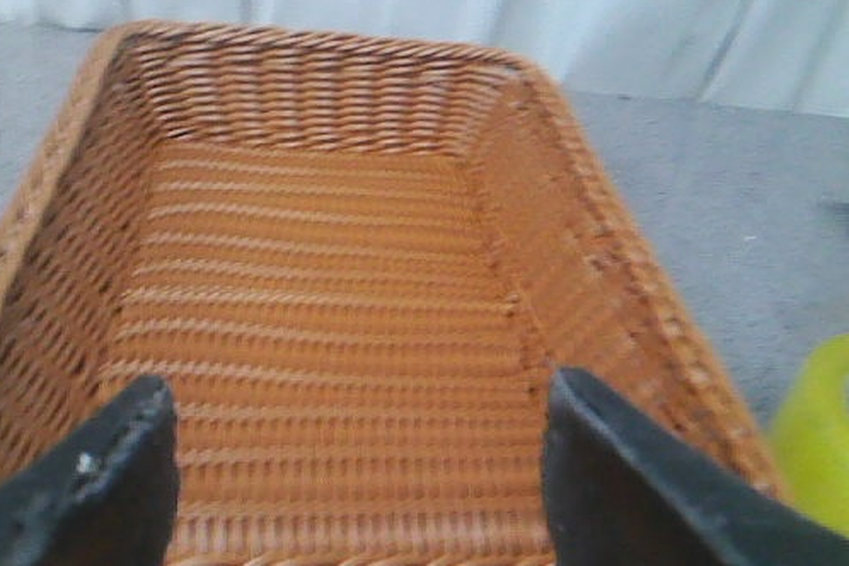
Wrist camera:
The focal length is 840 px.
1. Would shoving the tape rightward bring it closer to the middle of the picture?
no
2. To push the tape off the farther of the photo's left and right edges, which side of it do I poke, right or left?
right
